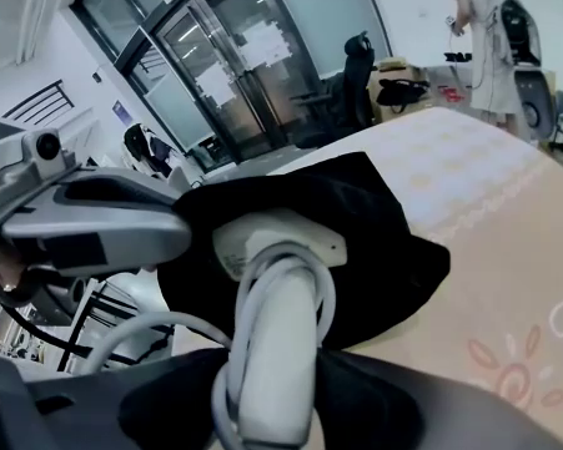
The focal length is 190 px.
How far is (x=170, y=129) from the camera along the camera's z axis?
2949mm

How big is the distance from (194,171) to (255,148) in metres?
1.254

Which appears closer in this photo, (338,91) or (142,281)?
(338,91)

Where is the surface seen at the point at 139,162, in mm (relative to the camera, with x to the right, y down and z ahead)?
(-2350, -1129, 2686)

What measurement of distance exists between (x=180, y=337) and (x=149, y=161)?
3368mm

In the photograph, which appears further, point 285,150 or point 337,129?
point 285,150

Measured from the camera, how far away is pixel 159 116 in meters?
2.772

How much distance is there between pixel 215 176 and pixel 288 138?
5.019 ft

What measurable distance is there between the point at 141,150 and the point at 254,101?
1856 mm

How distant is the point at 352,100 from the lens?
1230mm

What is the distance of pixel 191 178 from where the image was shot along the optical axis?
3.246 m

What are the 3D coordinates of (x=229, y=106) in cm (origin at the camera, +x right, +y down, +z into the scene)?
(-72.5, -172.7, 250.2)

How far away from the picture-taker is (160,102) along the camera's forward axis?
2.581m

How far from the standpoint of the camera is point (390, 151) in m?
0.315

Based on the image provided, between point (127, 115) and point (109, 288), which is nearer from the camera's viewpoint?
point (109, 288)

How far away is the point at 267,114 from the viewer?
2.502 meters

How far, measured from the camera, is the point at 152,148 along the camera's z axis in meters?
2.548
